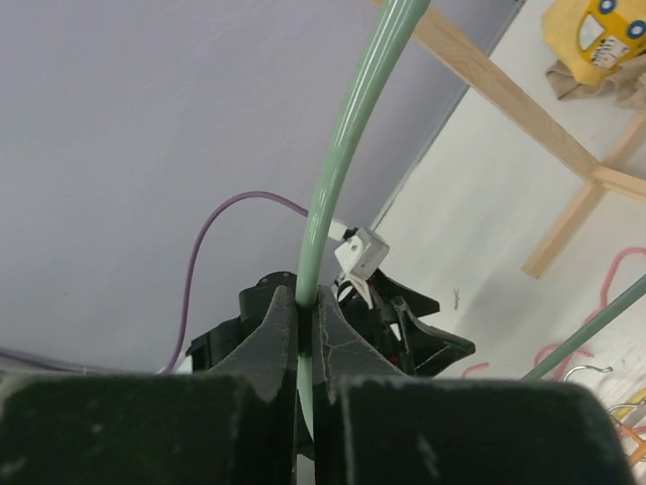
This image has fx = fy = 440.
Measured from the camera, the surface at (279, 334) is 9.8 centimetres away.
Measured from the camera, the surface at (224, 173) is 74.0 centimetres away.
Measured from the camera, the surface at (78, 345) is 81.0 centimetres away.
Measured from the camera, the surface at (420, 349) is 45.1 centimetres away.
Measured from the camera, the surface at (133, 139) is 65.8 centimetres away.
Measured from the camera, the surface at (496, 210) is 62.9 centimetres away.
